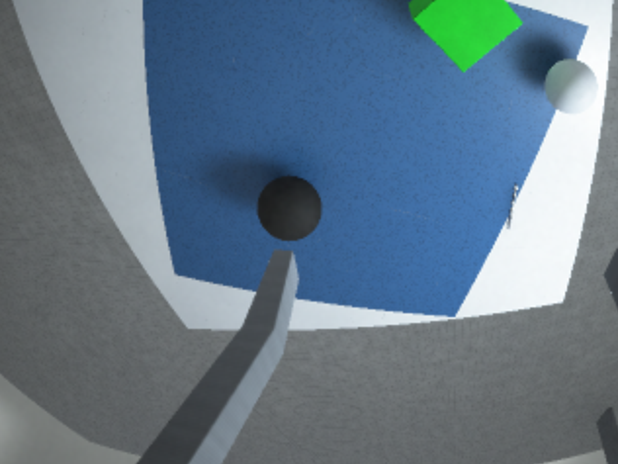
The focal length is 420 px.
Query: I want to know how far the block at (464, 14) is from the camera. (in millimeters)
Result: 218
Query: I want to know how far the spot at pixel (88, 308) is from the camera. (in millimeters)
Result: 2135
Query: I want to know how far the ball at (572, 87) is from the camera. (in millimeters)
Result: 241
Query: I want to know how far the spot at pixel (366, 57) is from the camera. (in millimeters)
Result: 292
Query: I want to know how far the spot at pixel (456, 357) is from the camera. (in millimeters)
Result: 1952
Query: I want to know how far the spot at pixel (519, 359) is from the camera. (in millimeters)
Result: 1946
